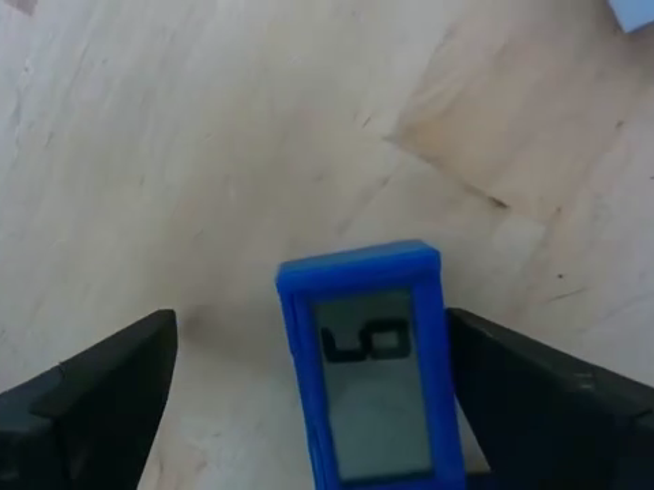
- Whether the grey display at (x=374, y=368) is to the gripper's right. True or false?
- True
